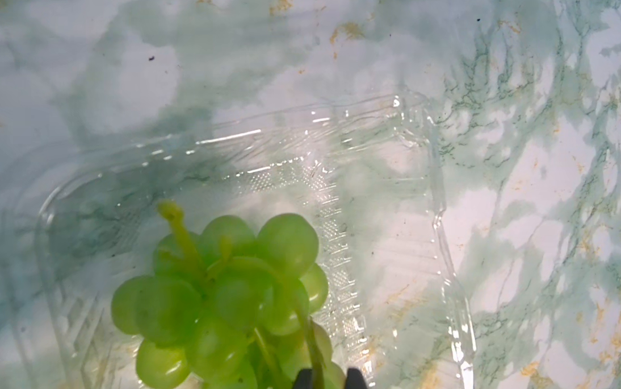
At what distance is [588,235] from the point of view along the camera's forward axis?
1.011ft

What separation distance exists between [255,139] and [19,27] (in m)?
0.088

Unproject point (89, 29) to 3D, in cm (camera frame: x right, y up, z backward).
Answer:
(-7.8, 5.5, -13.5)

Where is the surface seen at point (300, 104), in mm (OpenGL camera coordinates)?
(-4, 40, -177)

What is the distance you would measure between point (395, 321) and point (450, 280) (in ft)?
0.151

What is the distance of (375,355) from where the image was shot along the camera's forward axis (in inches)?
7.86

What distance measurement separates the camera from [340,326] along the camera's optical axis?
0.618 ft

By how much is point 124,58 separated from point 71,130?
31 millimetres

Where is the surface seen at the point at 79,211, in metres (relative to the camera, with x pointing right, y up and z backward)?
(-0.080, -0.005, -0.135)

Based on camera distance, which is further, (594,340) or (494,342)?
(594,340)

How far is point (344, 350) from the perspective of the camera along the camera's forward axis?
0.190 meters

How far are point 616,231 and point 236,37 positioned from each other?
0.358 m

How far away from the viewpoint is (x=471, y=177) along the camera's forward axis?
23.7 centimetres

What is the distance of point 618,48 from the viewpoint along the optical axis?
339mm

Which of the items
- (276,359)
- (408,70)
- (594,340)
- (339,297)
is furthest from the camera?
(594,340)

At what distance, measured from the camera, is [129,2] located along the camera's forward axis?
0.141m

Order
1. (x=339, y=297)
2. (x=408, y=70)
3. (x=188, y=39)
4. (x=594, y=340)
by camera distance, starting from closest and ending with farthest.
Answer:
(x=188, y=39) → (x=339, y=297) → (x=408, y=70) → (x=594, y=340)

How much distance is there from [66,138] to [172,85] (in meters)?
0.041

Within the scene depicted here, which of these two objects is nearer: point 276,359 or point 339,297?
point 276,359

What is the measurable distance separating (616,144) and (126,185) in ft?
1.293

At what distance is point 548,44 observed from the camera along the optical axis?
281 millimetres

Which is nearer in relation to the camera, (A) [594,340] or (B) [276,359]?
(B) [276,359]

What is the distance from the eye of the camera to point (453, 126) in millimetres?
229
